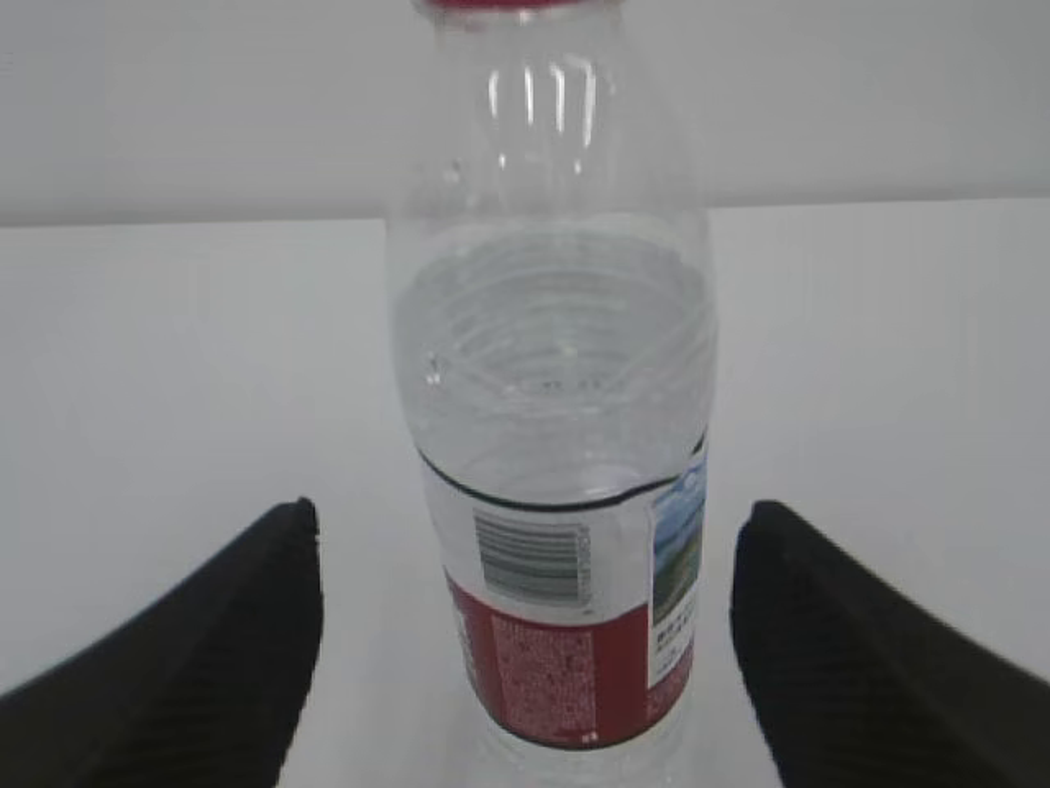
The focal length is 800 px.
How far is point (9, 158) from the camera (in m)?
0.530
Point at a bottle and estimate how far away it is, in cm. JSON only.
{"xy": [599, 357], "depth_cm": 13.9}
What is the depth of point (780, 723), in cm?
10.0
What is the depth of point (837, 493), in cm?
31.2
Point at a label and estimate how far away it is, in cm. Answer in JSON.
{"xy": [575, 598], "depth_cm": 16.5}
